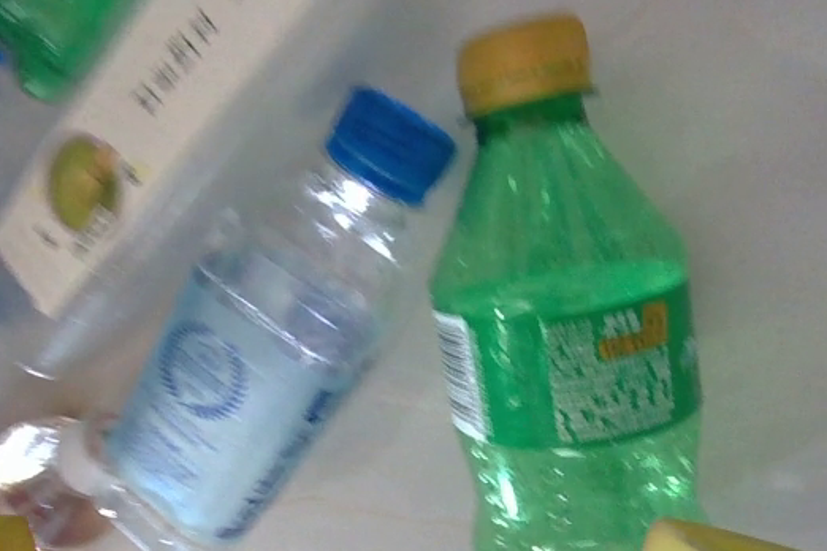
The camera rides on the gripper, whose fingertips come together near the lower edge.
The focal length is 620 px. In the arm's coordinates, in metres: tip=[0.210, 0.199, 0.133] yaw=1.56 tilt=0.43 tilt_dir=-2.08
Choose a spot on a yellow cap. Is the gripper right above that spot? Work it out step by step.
Yellow cap: pixel (528, 60)
Going straight down, the gripper lands at: (442, 393)
Gap right in the image ≈ 0.014 m
Gap up in the image ≈ 0.077 m
Image right, in the arm's axes = (cos(yaw), sin(yaw)) = (cos(1.56), sin(1.56)) = (0.011, 1.000)
Image up, in the arm's axes = (-sin(yaw), cos(yaw)) = (-1.000, 0.011)
Move = gap right × image right + gap up × image up = 0.014 × (0.011, 1.000) + 0.077 × (-1.000, 0.011) = (-0.077, 0.015) m
Target = tip + move = (0.210, 0.199) + (-0.077, 0.015) = (0.133, 0.214) m
Distance to move = √((-0.077)² + 0.015²) = 0.078 m
Lined up (within 0.02 m)? 0.078 ≥ 0.02, so no
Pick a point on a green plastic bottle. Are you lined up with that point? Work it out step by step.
Green plastic bottle: pixel (53, 2)
Going straight down, the gripper lands at: (442, 393)
Gap right in the image ≈ -0.113 m
Gap up in the image ≈ 0.099 m
Image right, in the arm's axes = (cos(yaw), sin(yaw)) = (cos(1.56), sin(1.56)) = (0.011, 1.000)
Image up, in the arm's axes = (-sin(yaw), cos(yaw)) = (-1.000, 0.011)
Move = gap right × image right + gap up × image up = -0.113 × (0.011, 1.000) + 0.099 × (-1.000, 0.011) = (-0.100, -0.112) m
Target = tip + move = (0.210, 0.199) + (-0.100, -0.112) = (0.110, 0.087) m
Distance to move = √((-0.100)² + (-0.112)²) = 0.150 m
Lined up (within 0.02 m)? 0.150 ≥ 0.02, so no
